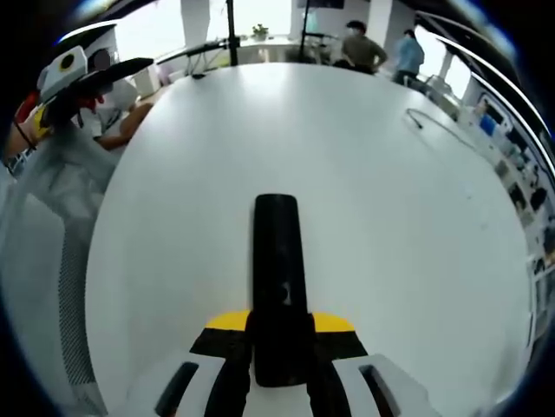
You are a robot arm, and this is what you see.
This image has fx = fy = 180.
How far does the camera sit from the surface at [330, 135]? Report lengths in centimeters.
23 cm or so.
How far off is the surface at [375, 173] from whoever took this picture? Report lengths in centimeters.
It's roughly 19 cm from the lens.
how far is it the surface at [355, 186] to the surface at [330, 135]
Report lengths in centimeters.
About 10 cm.
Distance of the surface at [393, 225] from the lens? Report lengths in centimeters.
I'd say 16 cm.
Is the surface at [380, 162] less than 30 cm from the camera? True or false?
True
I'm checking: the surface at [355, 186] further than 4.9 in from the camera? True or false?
True
